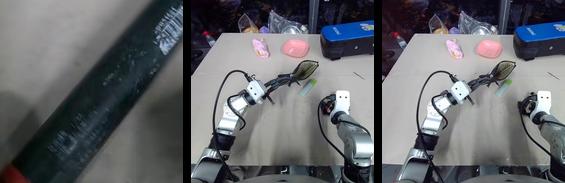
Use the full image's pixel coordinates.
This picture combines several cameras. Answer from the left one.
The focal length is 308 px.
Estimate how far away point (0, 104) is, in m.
0.103
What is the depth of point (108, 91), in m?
0.091
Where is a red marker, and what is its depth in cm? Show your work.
Location: (115, 87)
Edges: (70, 93), (115, 128)
Size in the image = √((115 - 70)² + (128 - 93)²) = 57 px
True size ≈ 1.7 cm
Depth = focal length · true size / size in the image = 308 · 1.7 / 57 = 9.2 cm
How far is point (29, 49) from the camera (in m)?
0.109
